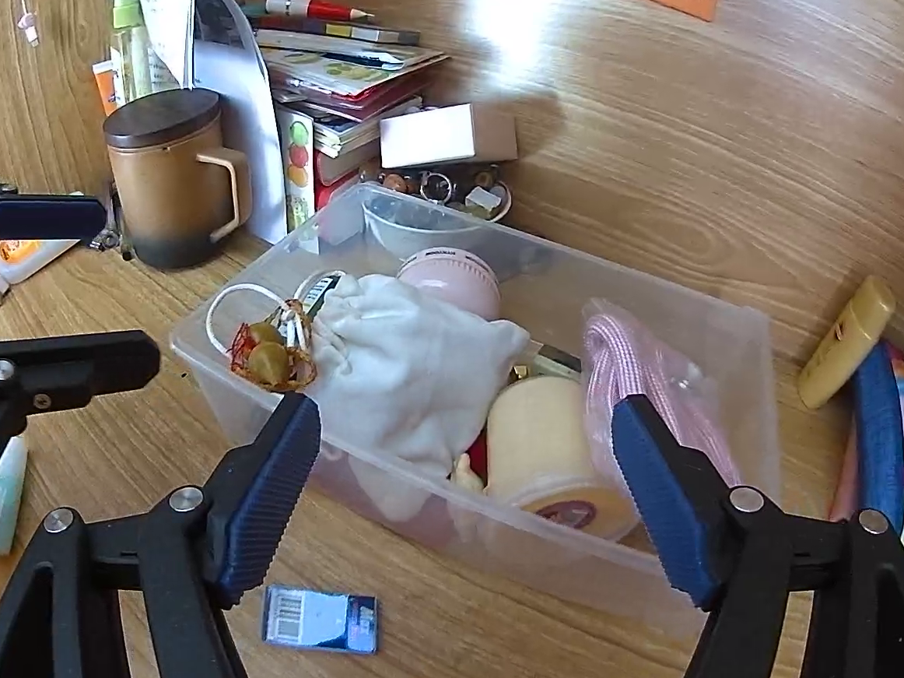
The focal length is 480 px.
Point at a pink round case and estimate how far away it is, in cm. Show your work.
Pixel: (451, 282)
Edges: (412, 256), (500, 296)
Size in the image = sqrt((500 - 412)^2 + (296 - 256)^2) = 97 px
True size: about 5.2 cm
Distance = focal length * true size / size in the image = 480 * 5.2 / 97 = 25.7 cm
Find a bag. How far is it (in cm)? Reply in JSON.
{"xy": [634, 377], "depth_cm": 17.4}
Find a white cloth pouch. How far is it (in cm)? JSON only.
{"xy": [408, 362], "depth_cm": 18.8}
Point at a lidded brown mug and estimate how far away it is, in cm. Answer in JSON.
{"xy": [174, 167], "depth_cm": 26.8}
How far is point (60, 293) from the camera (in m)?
0.279
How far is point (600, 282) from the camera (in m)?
0.260
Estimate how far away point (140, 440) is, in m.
0.210
